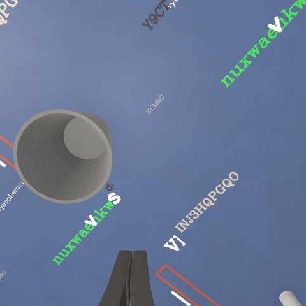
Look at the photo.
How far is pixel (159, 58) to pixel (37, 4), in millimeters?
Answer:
It's about 131 mm.
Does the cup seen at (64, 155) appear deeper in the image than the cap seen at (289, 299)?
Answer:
No
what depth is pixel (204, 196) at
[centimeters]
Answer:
I'd estimate 31.3 cm.
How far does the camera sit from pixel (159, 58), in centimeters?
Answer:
Its depth is about 27.1 cm.
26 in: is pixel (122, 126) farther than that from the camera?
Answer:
No
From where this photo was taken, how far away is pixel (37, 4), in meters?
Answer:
That's 0.255 m.
